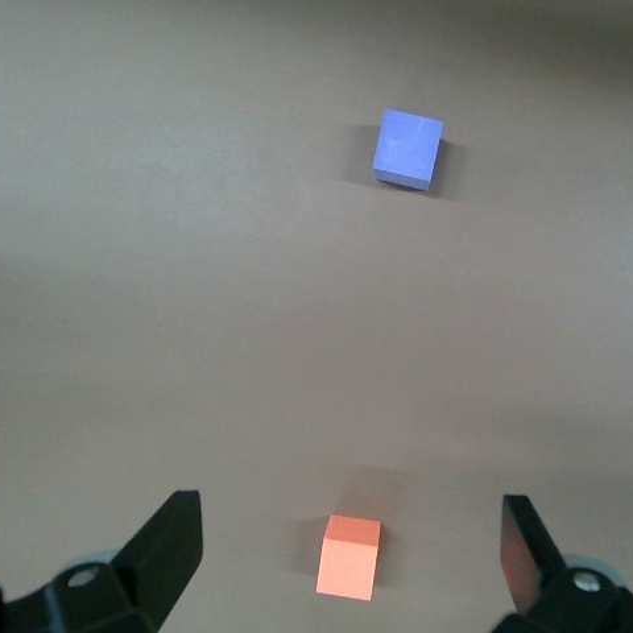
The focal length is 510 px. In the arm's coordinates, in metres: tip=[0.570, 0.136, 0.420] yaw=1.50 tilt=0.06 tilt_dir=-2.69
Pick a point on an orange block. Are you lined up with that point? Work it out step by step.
Orange block: pixel (350, 558)
Spot straight below the gripper: (387, 346)
Offset right in the picture ~ -0.043 m
Offset up in the picture ~ -0.225 m
Picture right, in the arm's axes = (cos(yaw), sin(yaw)) = (cos(1.50), sin(1.50)) = (0.071, 0.997)
Picture up, in the arm's axes = (-sin(yaw), cos(yaw)) = (-0.997, 0.071)
Move = offset right * picture right + offset up * picture up = -0.043 * (0.071, 0.997) + (-0.225) * (-0.997, 0.071) = (0.221, -0.059) m
New position = tip + move = (0.570, 0.136) + (0.221, -0.059) = (0.791, 0.077) m
Length of the move = sqrt(0.221**2 + (-0.059)**2) = 0.229 m
Lined up (within 0.02 m)? 0.229 >= 0.02, so no
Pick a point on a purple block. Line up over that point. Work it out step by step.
Purple block: pixel (409, 148)
Spot straight below the gripper: (387, 346)
Offset right in the picture ~ 0.025 m
Offset up in the picture ~ 0.207 m
Picture right, in the arm's axes = (cos(yaw), sin(yaw)) = (cos(1.50), sin(1.50)) = (0.071, 0.997)
Picture up, in the arm's axes = (-sin(yaw), cos(yaw)) = (-0.997, 0.071)
Move = offset right * picture right + offset up * picture up = 0.025 * (0.071, 0.997) + 0.207 * (-0.997, 0.071) = (-0.205, 0.040) m
New position = tip + move = (0.570, 0.136) + (-0.205, 0.040) = (0.365, 0.176) m
Length of the move = sqrt((-0.205)**2 + 0.040**2) = 0.209 m
Already lined up (within 0.02 m)? 0.209 >= 0.02, so no
